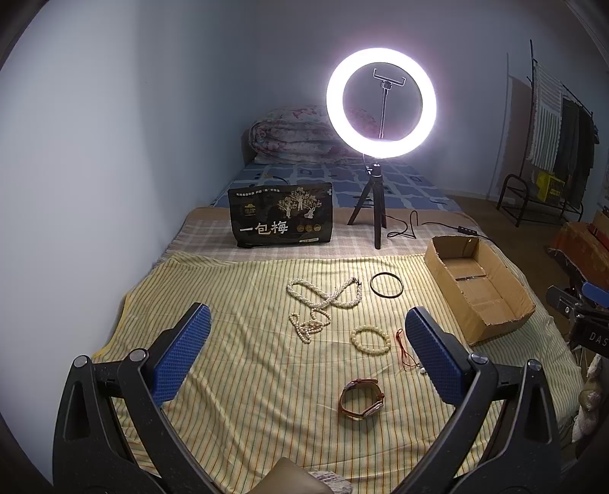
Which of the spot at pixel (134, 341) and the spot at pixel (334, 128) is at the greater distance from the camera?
Probably the spot at pixel (334, 128).
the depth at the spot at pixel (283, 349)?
That's 33 centimetres.
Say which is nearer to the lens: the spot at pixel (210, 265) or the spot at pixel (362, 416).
The spot at pixel (362, 416) is closer.
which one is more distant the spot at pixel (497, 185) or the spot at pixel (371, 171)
The spot at pixel (497, 185) is more distant.
